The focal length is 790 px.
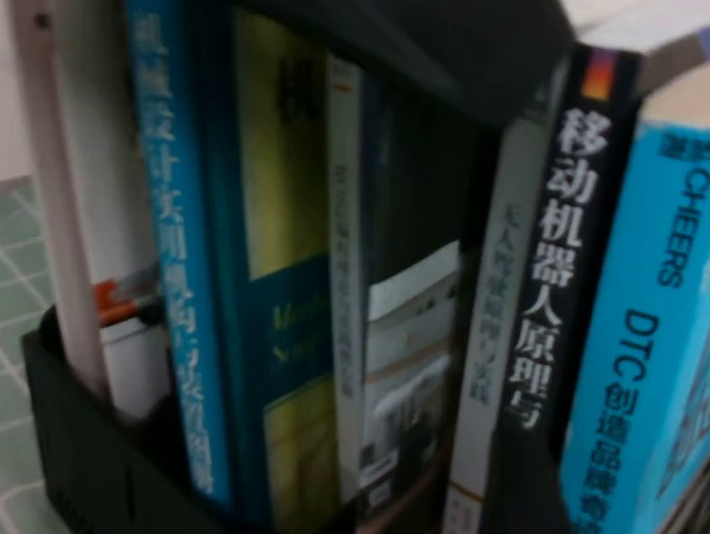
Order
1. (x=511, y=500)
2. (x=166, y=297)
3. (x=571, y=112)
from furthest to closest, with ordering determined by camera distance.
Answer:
(x=166, y=297)
(x=571, y=112)
(x=511, y=500)

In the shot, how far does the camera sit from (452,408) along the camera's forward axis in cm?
25.2

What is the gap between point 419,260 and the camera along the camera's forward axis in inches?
8.24

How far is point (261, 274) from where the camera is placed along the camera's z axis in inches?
9.65

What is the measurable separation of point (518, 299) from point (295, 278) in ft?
0.275

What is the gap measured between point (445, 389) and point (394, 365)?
0.034 metres

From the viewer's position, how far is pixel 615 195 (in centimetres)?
17.6

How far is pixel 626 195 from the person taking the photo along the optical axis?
167mm

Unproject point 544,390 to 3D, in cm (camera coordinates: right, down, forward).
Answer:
(4.7, 3.1, 19.9)

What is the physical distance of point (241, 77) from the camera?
0.216 metres

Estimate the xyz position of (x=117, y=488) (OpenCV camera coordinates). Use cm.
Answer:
(-9.2, 8.6, 31.2)

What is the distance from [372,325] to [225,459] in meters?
0.089

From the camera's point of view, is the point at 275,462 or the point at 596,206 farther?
the point at 275,462

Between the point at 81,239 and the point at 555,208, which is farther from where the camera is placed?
the point at 81,239

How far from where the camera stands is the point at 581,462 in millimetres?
197

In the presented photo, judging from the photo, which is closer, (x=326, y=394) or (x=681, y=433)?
(x=681, y=433)

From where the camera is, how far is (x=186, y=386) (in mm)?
254

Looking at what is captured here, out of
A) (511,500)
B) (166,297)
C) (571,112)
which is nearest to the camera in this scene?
(511,500)

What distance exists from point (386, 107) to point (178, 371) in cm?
11.9

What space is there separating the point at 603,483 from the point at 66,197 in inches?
7.71

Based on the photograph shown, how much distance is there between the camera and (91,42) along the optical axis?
0.252 meters

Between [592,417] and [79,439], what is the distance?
21.9cm

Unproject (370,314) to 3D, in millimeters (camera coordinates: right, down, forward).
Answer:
(4, 12, 202)
